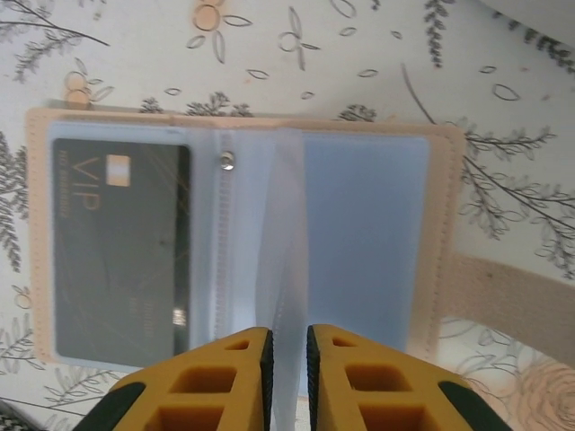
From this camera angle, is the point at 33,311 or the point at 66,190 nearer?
the point at 66,190

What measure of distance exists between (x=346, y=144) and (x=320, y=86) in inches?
0.87

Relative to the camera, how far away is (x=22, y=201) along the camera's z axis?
5.89 inches

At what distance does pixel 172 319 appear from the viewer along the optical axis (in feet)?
0.445

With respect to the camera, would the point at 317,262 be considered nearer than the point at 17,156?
Yes

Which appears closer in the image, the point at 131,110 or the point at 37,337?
the point at 131,110

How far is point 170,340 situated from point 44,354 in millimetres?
67

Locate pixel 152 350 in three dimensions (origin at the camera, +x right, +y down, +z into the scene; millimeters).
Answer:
(-54, 54, 140)

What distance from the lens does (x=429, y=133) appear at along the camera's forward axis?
117mm

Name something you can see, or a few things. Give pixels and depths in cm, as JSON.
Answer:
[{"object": "soft tan card holder", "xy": [359, 224], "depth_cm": 12.2}]

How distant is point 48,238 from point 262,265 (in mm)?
92

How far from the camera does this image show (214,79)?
5.06 inches

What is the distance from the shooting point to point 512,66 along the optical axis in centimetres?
11.1

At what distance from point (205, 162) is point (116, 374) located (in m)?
0.104

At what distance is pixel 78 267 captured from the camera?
0.139 metres

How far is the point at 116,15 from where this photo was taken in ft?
0.434

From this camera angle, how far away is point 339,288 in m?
0.126

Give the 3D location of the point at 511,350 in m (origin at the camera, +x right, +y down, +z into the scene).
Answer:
(0.077, 0.047, 0.121)
